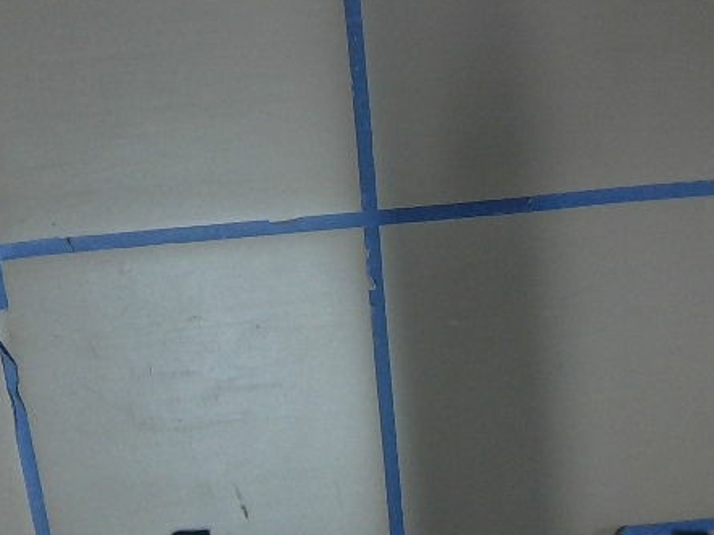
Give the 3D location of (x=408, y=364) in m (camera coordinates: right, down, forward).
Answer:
(0.034, 0.065, 0.494)

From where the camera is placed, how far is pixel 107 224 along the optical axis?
18.72 inches

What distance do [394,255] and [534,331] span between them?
0.107 meters

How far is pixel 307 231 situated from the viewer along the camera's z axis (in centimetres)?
47.7

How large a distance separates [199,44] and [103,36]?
0.057 m

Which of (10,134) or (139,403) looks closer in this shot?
(10,134)

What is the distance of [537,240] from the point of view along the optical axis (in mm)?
478

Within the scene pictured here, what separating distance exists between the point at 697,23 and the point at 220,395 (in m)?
0.383

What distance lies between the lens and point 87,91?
45.9 cm

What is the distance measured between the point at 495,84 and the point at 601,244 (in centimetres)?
12.4

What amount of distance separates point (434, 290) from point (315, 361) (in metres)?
0.092

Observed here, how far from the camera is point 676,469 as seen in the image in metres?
0.510

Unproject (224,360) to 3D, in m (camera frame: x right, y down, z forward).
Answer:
(-0.087, 0.061, 0.494)

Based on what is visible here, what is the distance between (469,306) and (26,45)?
0.317m

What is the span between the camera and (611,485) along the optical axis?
512 millimetres

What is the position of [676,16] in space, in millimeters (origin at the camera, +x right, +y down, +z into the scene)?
(195, -153, 451)

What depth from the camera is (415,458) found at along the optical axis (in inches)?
19.99

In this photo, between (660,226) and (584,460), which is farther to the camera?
(584,460)

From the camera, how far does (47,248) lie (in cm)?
47.8

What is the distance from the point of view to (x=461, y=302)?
486mm
